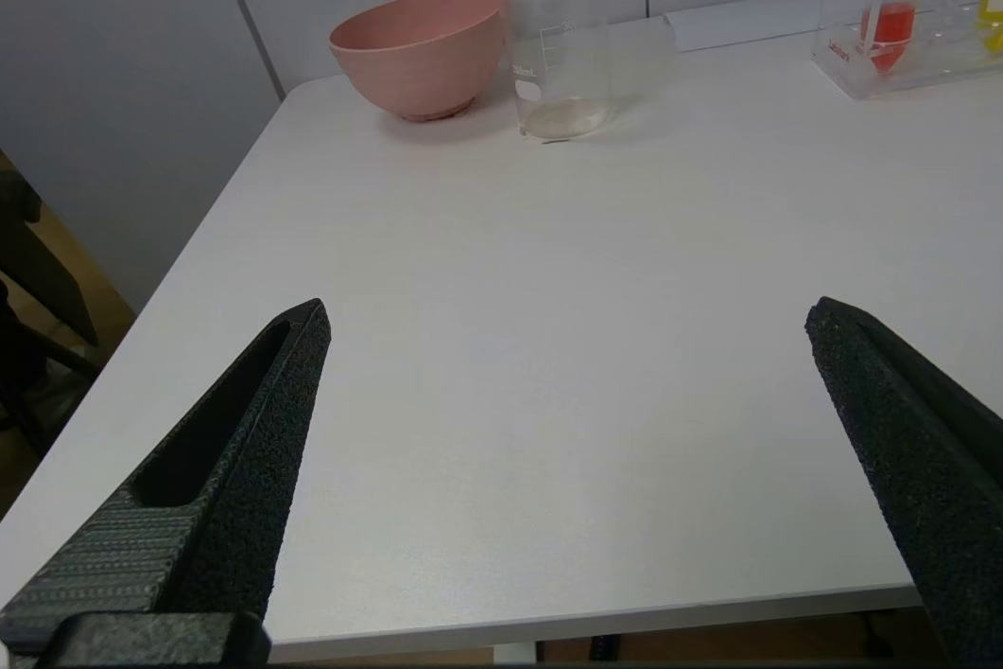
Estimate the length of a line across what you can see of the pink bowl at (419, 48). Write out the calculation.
Real span ~ 12.5 cm
Edge pixels: (338, 60), (498, 60)
Span in the image = 498 - 338 = 160 px
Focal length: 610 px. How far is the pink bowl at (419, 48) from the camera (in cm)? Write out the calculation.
Distance from the camera = focal length * real span / span in the image = 610 * 12.5 / 160 = 47.7 cm
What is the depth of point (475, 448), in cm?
27.0
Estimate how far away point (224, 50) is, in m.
0.648
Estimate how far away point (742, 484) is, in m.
0.235
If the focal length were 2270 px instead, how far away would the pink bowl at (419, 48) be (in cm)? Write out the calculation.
Distance from the camera = focal length * real span / span in the image = 2270 * 12.5 / 160 = 177.3 cm
